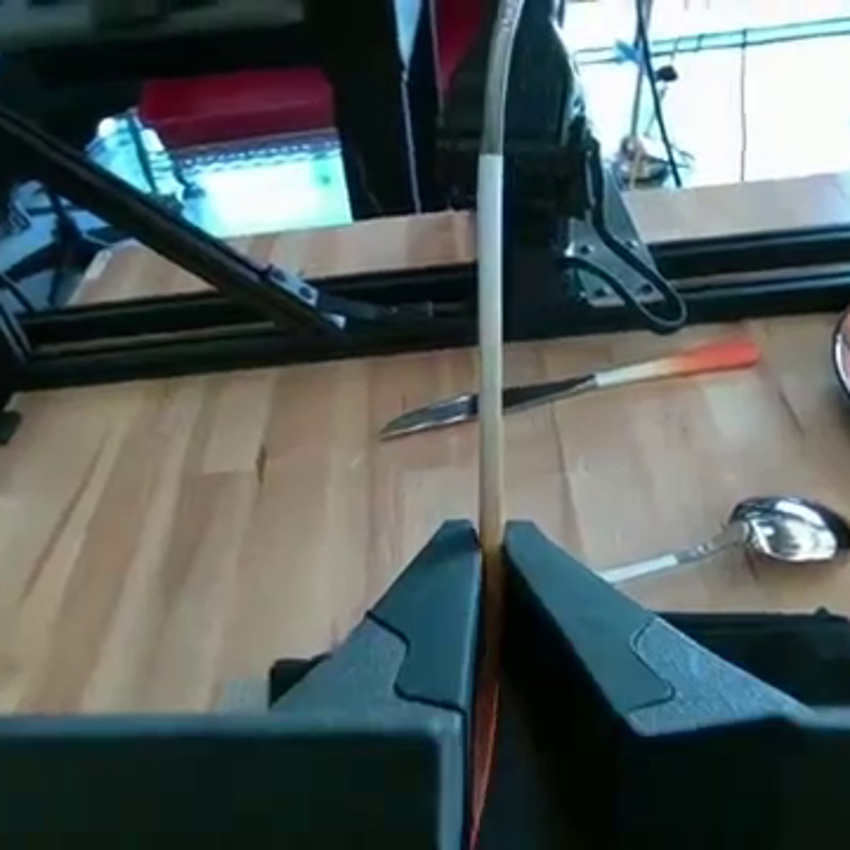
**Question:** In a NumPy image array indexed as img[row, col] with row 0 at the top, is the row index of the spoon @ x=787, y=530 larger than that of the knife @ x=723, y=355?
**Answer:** yes

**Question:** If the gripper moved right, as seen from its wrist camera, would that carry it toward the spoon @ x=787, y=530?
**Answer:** yes

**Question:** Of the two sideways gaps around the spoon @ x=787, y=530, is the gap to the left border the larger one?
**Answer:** yes

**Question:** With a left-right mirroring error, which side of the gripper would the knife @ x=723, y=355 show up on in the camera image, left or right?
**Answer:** left

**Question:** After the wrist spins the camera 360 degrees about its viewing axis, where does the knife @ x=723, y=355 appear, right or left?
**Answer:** right

